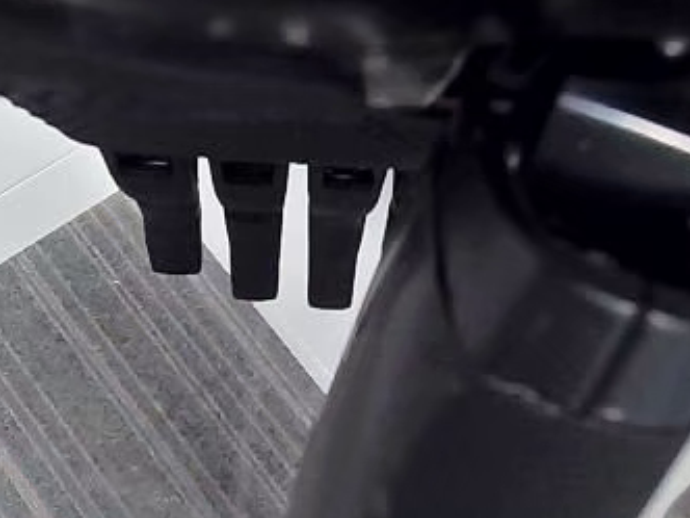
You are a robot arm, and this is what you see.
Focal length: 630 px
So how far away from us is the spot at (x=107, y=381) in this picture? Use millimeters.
about 646 millimeters
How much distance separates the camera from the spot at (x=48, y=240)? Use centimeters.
about 69.8 centimeters
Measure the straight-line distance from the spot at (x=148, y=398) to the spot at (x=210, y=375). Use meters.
about 0.066 meters
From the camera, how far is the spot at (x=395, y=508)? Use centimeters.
about 6.0 centimeters
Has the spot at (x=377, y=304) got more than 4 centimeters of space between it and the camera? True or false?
true
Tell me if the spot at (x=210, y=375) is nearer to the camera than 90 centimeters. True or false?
true
